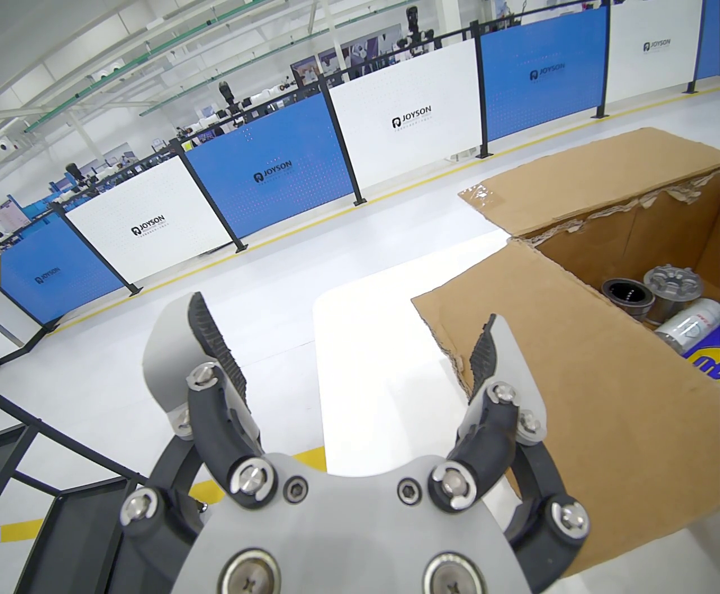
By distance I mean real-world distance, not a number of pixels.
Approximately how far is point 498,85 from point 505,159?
0.663m

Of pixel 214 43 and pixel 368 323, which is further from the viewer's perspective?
pixel 214 43

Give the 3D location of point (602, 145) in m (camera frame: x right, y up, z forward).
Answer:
(0.337, 0.208, 0.329)

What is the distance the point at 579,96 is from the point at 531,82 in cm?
62.0

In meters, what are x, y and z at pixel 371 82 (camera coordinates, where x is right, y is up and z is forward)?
(0.194, 1.889, 2.236)

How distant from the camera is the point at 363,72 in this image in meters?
2.497

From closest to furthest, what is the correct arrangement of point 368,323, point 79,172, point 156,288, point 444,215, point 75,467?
point 368,323, point 75,467, point 444,215, point 156,288, point 79,172

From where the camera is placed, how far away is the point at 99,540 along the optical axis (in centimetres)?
64.7

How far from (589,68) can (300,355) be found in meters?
3.769

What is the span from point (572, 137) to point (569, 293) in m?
3.343

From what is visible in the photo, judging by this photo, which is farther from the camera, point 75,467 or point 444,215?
point 444,215

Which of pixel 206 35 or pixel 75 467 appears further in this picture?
pixel 206 35

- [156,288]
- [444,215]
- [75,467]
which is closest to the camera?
[75,467]

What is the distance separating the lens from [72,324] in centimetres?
278.8

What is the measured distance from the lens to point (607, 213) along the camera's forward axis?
0.263 m

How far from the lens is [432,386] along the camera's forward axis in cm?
34.6

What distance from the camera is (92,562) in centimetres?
60.4

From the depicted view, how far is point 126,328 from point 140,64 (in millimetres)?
6951

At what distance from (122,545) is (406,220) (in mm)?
2301

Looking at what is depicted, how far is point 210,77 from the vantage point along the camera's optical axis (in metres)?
5.724

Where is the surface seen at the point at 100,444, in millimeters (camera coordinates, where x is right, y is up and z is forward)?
(-1377, -787, 1387)

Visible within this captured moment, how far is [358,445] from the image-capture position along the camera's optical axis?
1.043 feet

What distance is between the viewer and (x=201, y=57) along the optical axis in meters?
5.615
